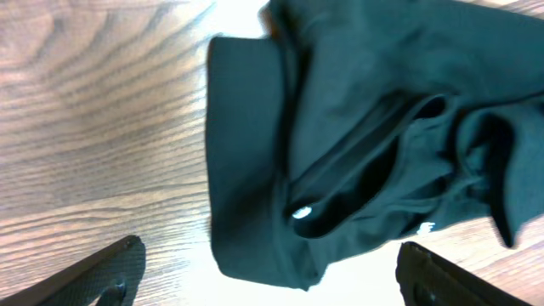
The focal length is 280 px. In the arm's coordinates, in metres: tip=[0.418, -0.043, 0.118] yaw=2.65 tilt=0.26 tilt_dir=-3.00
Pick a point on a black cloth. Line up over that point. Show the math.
Black cloth: pixel (375, 122)
Where the gripper would land: (238, 150)
Error right in the image ≈ 0.094 m
Error up in the image ≈ 0.024 m
Image right, in the arm's axes = (cos(yaw), sin(yaw)) = (cos(2.65), sin(2.65)) = (-0.882, 0.472)
Image up, in the arm's axes = (-sin(yaw), cos(yaw)) = (-0.472, -0.882)
Move = error right × image right + error up × image up = 0.094 × (-0.882, 0.472) + 0.024 × (-0.472, -0.882) = (-0.094, 0.023) m
Goal = tip + move = (0.418, -0.043) + (-0.094, 0.023) = (0.324, -0.020) m
Length of the move = √((-0.094)² + 0.023²) = 0.097 m
Already lined up (within 0.02 m)? 0.097 ≥ 0.02, so no
